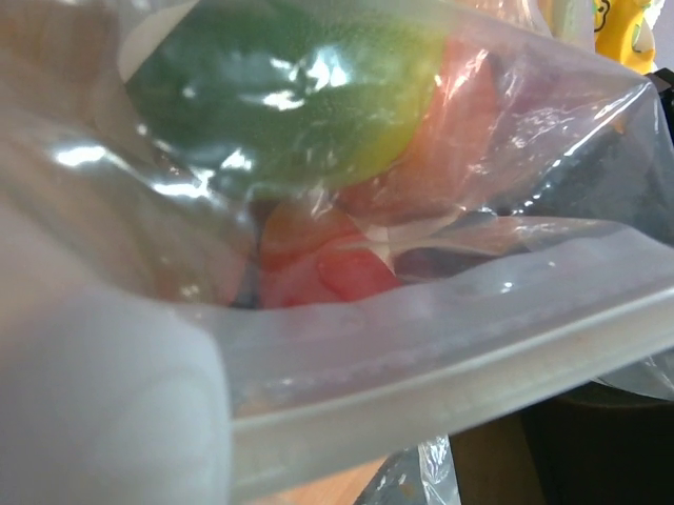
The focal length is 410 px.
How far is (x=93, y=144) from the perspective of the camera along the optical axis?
10.9 cm

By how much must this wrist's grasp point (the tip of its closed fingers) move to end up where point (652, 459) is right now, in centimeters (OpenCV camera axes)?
(3.4, 0.3, -10.5)

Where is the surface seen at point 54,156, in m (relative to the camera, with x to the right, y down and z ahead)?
(-0.072, -0.025, 0.102)

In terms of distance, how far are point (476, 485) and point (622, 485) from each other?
0.047 m

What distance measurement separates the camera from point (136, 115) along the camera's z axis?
11.5cm

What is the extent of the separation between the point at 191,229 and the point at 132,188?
21 millimetres

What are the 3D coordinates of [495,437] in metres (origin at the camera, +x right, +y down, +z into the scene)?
(0.029, 0.035, 0.079)

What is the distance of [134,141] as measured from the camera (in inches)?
4.56

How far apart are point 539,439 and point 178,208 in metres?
0.112

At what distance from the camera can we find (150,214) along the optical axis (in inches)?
4.80

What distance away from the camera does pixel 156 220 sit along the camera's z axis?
0.123m

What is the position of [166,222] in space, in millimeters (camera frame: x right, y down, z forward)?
(-54, -10, 125)

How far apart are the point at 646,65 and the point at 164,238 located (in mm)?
402

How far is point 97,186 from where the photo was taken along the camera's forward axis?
11.0 centimetres

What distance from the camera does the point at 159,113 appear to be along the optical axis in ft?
0.387

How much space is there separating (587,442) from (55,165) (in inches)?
4.86

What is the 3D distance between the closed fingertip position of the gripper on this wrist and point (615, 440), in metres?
0.106

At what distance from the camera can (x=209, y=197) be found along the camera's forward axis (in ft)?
0.436

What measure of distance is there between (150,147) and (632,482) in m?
0.129

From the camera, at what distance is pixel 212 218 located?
0.134 metres
